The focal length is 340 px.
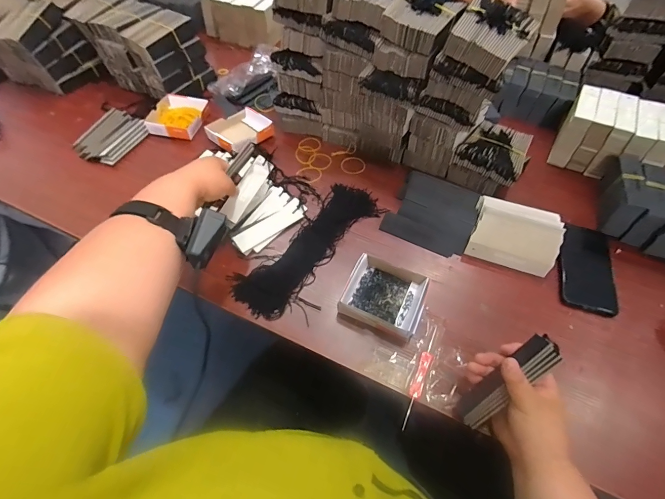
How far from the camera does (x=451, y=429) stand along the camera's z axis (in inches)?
18.70

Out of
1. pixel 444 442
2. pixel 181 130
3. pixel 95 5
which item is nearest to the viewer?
pixel 444 442

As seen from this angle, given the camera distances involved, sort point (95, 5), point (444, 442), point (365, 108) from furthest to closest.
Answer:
point (95, 5)
point (365, 108)
point (444, 442)

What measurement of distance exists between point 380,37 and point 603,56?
1.740 feet

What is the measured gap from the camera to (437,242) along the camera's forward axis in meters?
0.585

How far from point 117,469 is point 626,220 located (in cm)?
73.7

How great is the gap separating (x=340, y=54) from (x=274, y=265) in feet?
1.292

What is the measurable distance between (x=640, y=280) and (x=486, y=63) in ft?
1.376

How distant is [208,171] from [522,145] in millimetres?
552

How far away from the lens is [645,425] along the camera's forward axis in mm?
540

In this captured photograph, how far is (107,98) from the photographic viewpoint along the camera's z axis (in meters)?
0.840

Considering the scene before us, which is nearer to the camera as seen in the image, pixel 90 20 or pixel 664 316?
pixel 664 316

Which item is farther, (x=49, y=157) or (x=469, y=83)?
(x=49, y=157)

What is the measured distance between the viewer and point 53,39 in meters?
0.789

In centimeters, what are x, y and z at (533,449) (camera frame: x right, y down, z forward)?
(21.0, 20.9, 36.1)

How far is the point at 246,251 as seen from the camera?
0.570 meters

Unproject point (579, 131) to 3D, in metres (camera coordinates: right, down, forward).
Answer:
(0.457, -0.217, 0.637)

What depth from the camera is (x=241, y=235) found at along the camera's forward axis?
575mm

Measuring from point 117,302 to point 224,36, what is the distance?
0.942m

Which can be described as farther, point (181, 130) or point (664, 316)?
point (181, 130)

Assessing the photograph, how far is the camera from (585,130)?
24.86 inches

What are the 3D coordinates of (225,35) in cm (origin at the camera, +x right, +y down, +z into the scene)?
(-30.9, -61.7, 99.5)

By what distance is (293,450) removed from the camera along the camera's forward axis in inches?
14.07
